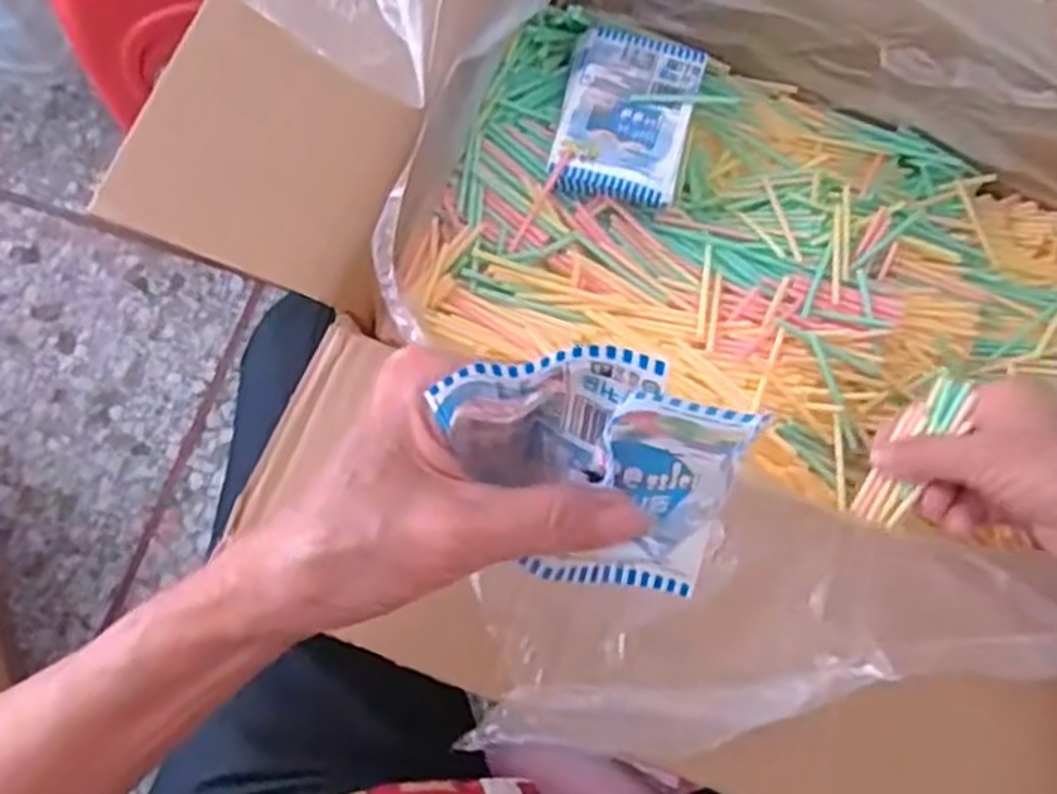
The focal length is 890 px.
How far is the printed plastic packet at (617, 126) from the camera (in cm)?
50.4
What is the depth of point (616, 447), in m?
0.23
